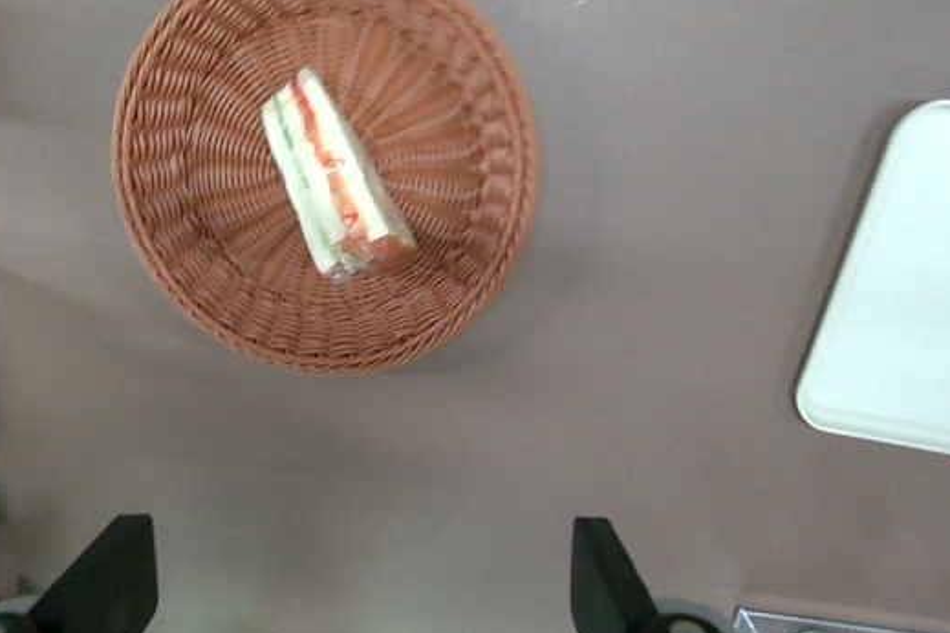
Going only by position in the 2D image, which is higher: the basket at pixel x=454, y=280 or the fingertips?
In the 2D image, the basket at pixel x=454, y=280 appears higher than the fingertips.
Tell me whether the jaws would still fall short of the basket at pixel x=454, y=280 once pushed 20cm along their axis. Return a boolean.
true
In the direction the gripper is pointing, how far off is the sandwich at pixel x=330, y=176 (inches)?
11.8in.
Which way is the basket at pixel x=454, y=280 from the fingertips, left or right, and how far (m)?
For the basket at pixel x=454, y=280: 0.038m right.
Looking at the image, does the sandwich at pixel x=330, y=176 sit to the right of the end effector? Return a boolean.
false
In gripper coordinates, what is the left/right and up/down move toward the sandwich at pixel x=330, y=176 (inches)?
You'd move 1.7in left and 3.2in up.
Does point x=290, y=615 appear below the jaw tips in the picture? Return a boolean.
True.
